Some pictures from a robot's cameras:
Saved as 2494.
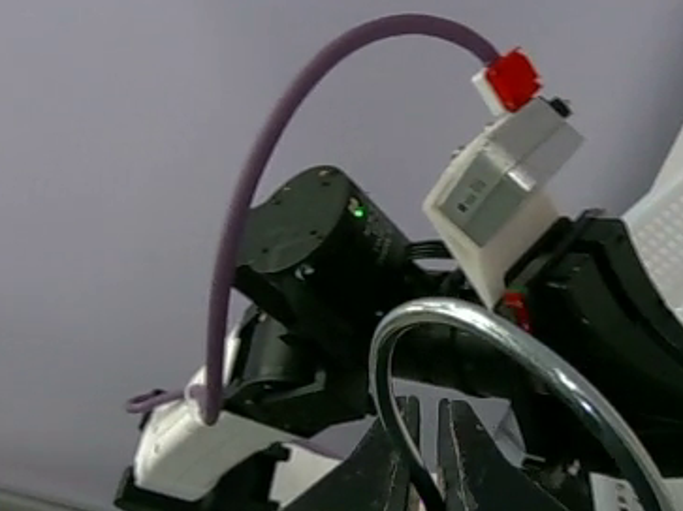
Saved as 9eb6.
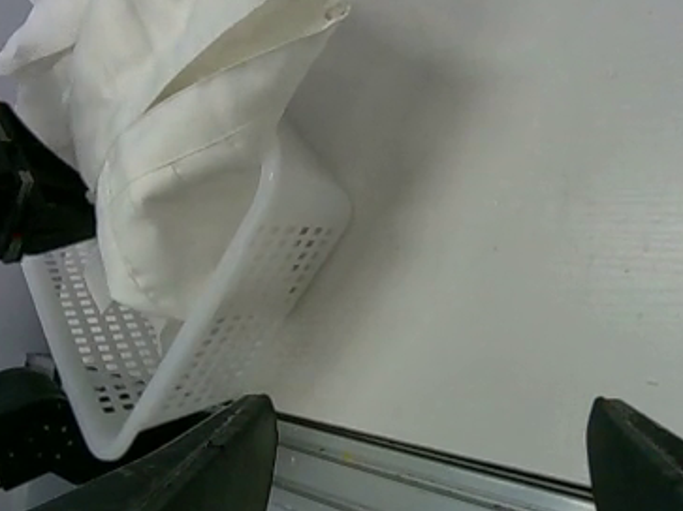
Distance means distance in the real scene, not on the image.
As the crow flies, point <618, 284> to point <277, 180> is 0.190 m.
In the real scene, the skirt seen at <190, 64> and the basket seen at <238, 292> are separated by 0.130 m, point to point.
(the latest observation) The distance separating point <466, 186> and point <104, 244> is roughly 0.214 m.
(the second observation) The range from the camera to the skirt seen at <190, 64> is 0.427 m.
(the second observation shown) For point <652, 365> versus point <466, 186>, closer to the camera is point <652, 365>.
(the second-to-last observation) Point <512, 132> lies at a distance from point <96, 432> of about 0.660 m.
